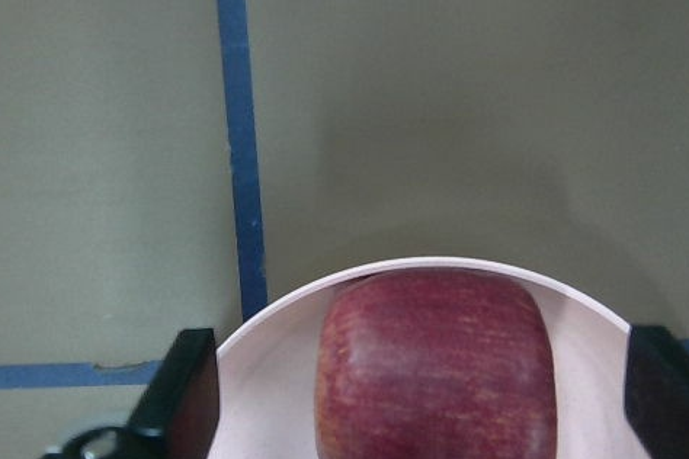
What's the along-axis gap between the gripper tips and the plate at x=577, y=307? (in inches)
Approximately 3 inches.

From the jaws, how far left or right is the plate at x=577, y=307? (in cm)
Estimate: 6 centimeters to the right.

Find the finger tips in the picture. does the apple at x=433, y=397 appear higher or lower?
In the picture, the apple at x=433, y=397 appears lower than the finger tips.

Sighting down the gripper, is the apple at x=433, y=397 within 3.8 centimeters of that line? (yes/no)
yes

